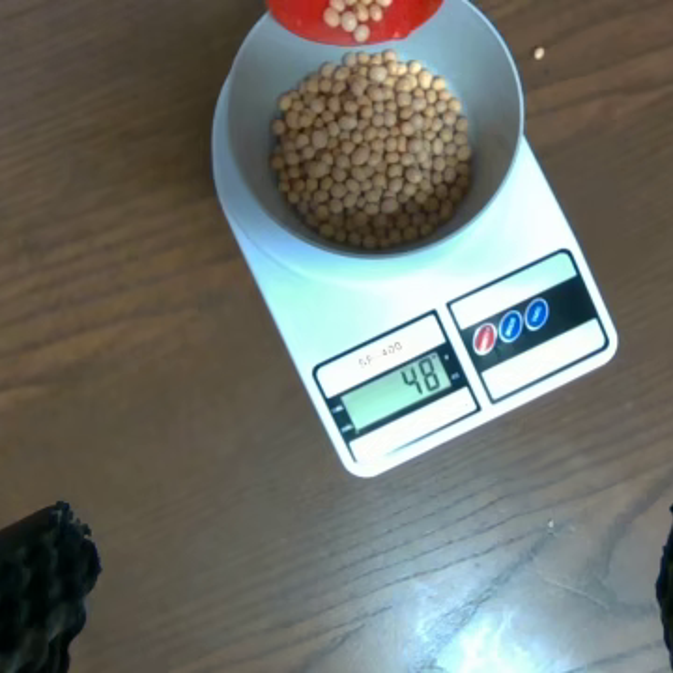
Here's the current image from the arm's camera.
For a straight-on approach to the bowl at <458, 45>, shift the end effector 1.3 inches to the right and 2.8 inches up.
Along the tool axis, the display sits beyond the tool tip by 7.4 inches.
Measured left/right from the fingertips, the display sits 0.6 inches to the right.
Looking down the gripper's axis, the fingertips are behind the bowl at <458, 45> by 8.7 inches.
